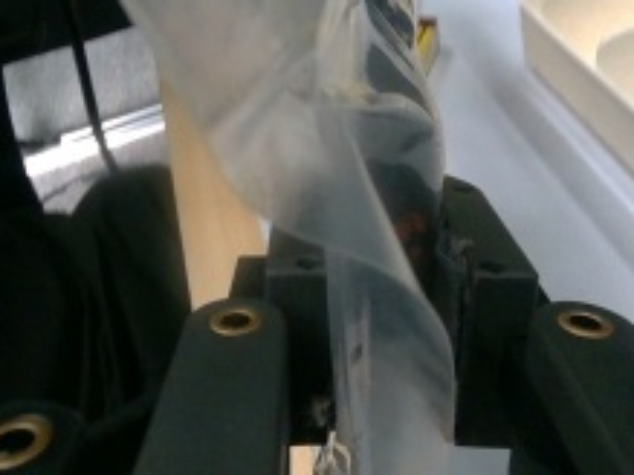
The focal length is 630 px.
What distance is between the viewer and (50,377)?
328 millimetres

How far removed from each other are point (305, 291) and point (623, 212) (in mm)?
277

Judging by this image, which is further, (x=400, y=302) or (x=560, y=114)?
(x=560, y=114)

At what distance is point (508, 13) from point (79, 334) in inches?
13.65

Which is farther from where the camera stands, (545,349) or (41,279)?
(41,279)

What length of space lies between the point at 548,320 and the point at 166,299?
32.4cm

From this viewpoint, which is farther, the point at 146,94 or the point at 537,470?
the point at 146,94

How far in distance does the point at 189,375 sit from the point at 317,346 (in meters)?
0.021

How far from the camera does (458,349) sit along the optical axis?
8.1 centimetres

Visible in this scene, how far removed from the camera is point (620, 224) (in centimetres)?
30.5

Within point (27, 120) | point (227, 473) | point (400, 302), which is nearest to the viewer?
point (227, 473)

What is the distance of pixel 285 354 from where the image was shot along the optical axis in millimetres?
69

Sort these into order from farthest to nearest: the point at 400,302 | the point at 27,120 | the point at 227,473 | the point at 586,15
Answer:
the point at 27,120 > the point at 586,15 > the point at 400,302 > the point at 227,473

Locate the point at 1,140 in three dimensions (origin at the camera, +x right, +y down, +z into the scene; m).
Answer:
(-0.279, -0.086, 0.548)

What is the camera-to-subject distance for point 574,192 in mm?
323

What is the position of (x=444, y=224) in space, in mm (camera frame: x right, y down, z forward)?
(18, -2, 90)

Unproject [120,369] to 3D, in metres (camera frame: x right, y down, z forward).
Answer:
(-0.107, 0.071, 0.346)

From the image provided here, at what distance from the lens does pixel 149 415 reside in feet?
0.224

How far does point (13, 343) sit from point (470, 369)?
1.009 feet

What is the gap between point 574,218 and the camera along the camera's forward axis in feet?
1.029

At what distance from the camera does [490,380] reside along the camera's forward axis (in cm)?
8.2

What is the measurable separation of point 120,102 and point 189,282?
136.7 cm

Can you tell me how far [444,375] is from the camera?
0.261 ft
